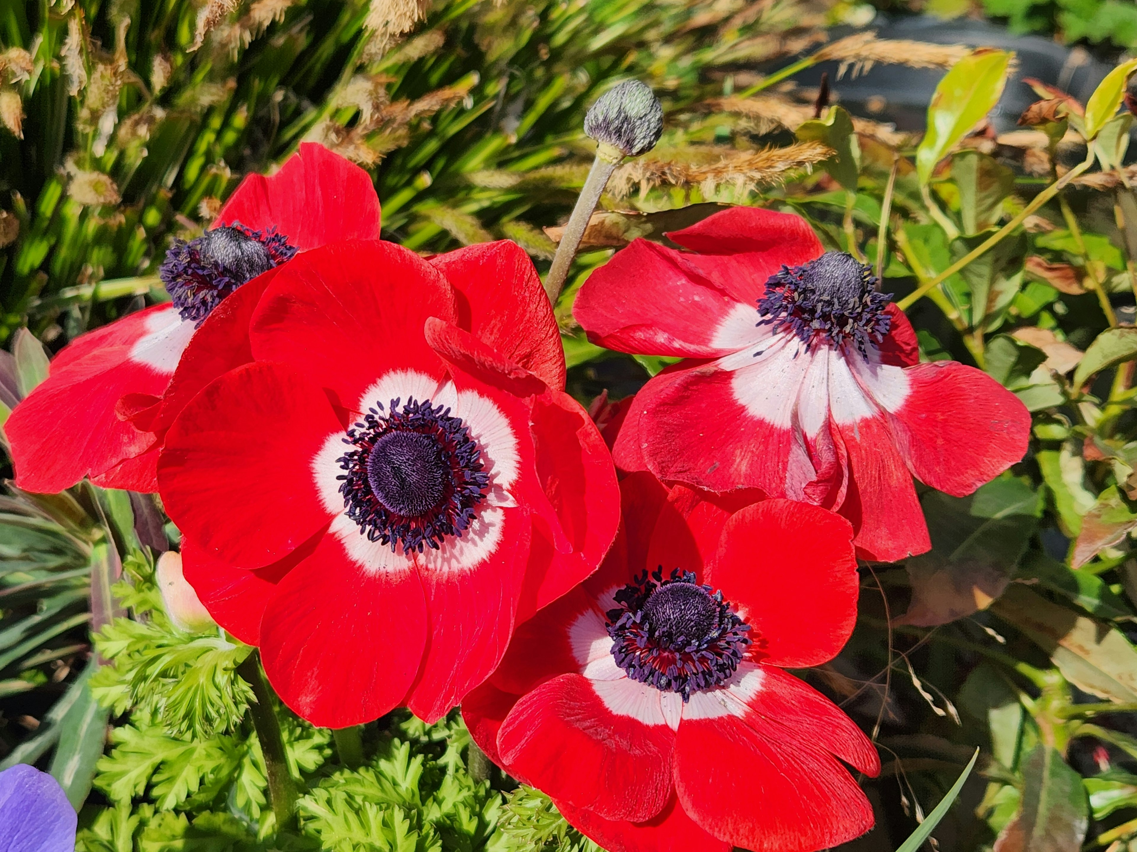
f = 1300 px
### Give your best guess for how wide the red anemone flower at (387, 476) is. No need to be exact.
It measures about 8 centimetres.

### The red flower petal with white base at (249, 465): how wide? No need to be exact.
Looks like 3 centimetres.

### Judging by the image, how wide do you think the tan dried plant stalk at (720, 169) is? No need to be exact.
1 centimetre wide.

